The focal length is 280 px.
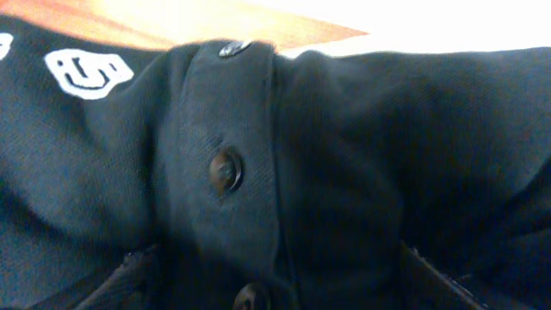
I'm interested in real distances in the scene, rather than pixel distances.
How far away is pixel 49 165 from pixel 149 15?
256 millimetres

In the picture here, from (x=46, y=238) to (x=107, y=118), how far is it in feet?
0.121

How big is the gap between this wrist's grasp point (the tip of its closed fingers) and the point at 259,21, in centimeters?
23.6

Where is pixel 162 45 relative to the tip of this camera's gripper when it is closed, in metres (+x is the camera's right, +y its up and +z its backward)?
(-0.108, 0.138, -0.167)

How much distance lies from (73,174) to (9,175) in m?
0.016

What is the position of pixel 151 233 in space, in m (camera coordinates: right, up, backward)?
(-0.038, -0.023, -0.083)

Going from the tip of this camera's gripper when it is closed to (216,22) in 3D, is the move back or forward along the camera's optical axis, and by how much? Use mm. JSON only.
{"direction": "forward", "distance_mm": 174}

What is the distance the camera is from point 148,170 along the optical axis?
8.2 centimetres

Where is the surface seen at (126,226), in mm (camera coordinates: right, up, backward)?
(-44, -20, -81)

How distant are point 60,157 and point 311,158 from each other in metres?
0.070

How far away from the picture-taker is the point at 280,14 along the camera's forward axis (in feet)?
0.883

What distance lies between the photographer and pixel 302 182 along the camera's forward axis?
0.076 meters

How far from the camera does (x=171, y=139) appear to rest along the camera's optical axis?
3.15 inches

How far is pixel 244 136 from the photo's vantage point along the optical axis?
7.3 centimetres

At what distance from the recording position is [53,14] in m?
0.287

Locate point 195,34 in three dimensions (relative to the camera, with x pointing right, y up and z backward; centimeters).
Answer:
(-7.9, 11.5, -26.5)

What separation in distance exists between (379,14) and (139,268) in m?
0.273

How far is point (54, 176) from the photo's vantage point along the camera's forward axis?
0.077 metres

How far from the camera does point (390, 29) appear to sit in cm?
25.0

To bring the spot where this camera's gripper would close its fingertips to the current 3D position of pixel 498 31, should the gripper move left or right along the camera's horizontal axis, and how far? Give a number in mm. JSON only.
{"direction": "right", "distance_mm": 170}

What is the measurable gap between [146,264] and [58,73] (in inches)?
2.56

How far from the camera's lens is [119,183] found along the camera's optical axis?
0.079 meters
